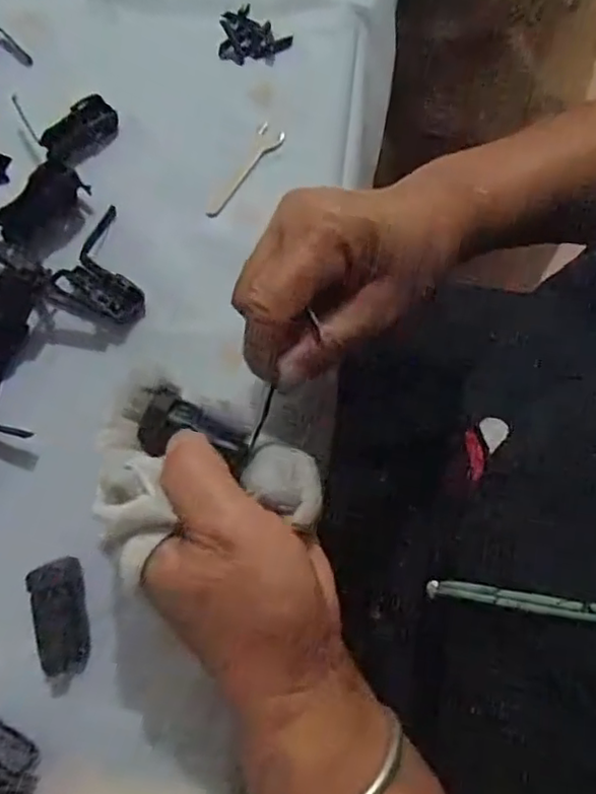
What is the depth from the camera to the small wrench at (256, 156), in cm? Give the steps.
Edges: (269, 125), (209, 218)
True span parallel to the image plane ≈ 6.5 cm
Apparent span = √((269 - 209)² + (218 - 125)²) = 111 px
Focal length ≈ 640 px
Depth = focal length · true span / apparent span = 640 · 6.5 / 111 = 37.5 cm
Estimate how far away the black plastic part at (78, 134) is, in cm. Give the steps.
Edges: (49, 159), (109, 104)
True span parallel to the image plane ≈ 4.9 cm
Apparent span = √((109 - 49)² + (159 - 104)²) = 81 px
Depth = focal length · true span / apparent span = 640 · 4.9 / 81 = 38.7 cm
